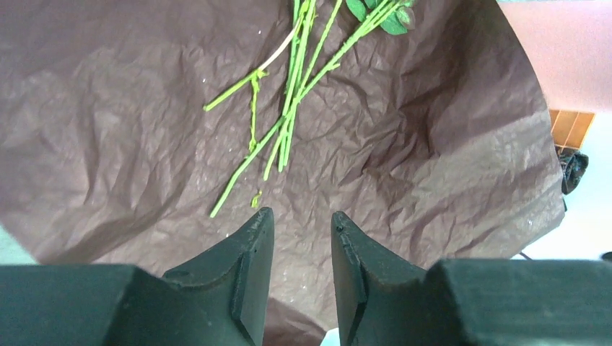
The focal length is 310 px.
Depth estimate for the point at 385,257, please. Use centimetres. 8.3 cm
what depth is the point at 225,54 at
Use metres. 0.285 m
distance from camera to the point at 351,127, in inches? 15.4 in
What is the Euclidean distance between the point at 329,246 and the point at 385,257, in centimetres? 37.4 cm
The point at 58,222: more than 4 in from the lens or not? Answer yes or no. yes
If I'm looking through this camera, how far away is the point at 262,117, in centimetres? 32.8 cm
